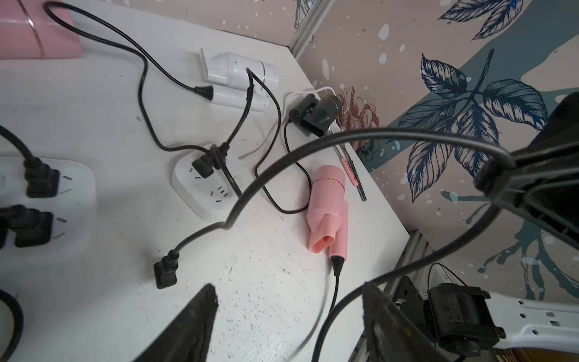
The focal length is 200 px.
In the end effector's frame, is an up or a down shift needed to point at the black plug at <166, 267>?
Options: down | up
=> down
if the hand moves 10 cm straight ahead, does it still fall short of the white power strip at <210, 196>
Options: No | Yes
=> Yes
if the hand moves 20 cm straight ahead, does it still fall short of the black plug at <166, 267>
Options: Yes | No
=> No
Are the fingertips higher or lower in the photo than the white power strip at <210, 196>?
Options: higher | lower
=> lower
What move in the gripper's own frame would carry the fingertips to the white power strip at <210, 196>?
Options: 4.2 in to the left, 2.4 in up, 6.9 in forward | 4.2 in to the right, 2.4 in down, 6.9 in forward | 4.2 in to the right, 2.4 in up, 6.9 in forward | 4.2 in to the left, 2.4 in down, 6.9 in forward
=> 4.2 in to the left, 2.4 in down, 6.9 in forward
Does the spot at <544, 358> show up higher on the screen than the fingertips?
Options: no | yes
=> no
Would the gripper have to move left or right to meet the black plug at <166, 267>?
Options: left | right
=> left
